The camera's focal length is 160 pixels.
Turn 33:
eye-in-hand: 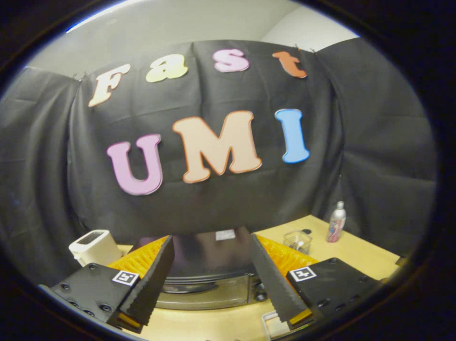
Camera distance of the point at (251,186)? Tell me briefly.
Its depth is about 29.2 inches.
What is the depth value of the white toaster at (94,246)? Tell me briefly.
12.7 inches.
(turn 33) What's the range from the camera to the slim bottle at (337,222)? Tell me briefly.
About 18.1 inches.
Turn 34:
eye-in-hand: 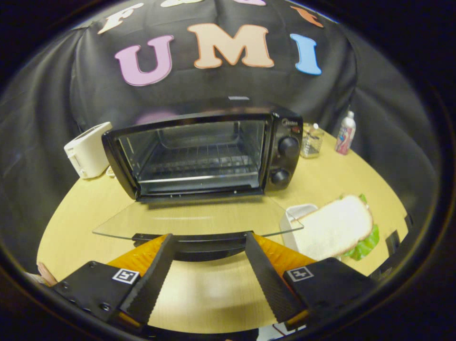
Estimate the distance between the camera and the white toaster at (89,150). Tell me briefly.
I'd estimate 13.5 inches.
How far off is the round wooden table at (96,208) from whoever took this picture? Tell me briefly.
About 11.1 inches from the camera.
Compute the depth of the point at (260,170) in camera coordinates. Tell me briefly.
It's 11.6 inches away.
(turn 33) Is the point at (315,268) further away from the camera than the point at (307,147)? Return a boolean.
false
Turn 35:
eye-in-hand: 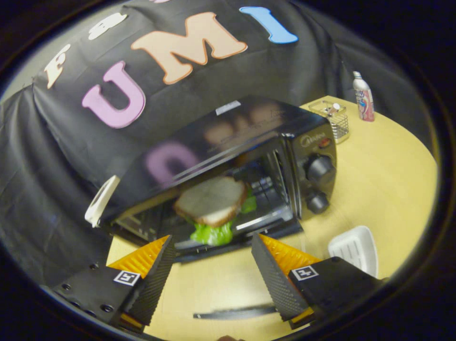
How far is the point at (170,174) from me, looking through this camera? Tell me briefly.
It's roughly 6.4 inches from the lens.
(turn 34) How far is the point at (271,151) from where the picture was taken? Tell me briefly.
Around 10.2 inches.
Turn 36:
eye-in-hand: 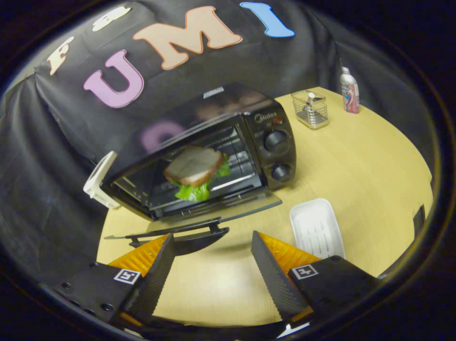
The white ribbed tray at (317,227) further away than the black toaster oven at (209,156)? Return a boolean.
false
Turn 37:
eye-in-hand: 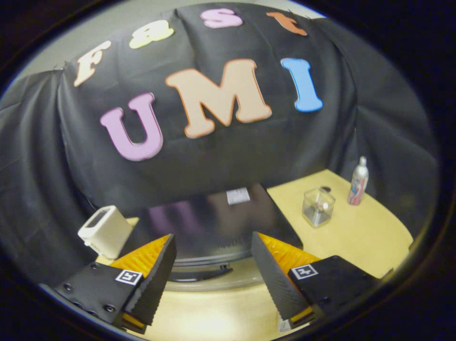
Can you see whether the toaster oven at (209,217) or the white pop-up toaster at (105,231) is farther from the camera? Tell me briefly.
The white pop-up toaster is further away.
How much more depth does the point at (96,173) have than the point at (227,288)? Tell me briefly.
It's 14.4 inches deeper.
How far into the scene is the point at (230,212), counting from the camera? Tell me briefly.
Estimated at 11.8 inches.
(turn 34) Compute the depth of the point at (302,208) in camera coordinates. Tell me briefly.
Roughly 10.1 inches.
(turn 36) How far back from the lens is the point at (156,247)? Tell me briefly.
The point at (156,247) sits about 4.2 inches away.
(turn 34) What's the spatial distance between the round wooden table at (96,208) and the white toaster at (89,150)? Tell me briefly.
roughly 8.9 inches
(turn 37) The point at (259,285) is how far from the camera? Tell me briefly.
Roughly 10.1 inches.
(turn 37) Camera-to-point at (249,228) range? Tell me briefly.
The point at (249,228) sits about 9.6 inches away.
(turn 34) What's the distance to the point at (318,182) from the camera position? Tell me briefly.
14.8 inches, roughly.
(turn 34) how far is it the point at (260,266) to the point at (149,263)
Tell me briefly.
Looks like 3.1 inches.
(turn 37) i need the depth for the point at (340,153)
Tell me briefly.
Roughly 28.3 inches from the viewpoint.
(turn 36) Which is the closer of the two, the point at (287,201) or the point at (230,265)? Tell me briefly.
I'd say the point at (230,265).
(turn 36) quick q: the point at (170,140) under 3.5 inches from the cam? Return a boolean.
false
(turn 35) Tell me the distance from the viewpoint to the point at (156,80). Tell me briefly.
About 18.3 inches from the camera.
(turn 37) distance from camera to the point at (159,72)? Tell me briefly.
19.2 inches, roughly.
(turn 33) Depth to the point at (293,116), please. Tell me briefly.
Close to 30.0 inches.
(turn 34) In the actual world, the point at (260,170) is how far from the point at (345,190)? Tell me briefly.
Best guess: 11.1 inches.
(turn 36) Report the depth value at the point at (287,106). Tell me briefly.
The camera is 21.9 inches from the point at (287,106).
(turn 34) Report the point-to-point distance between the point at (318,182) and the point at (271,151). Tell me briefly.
~8.8 inches
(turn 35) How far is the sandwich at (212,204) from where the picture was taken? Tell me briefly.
Roughly 8.8 inches.
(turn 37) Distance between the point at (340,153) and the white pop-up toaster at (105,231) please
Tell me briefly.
Close to 46.2 inches.
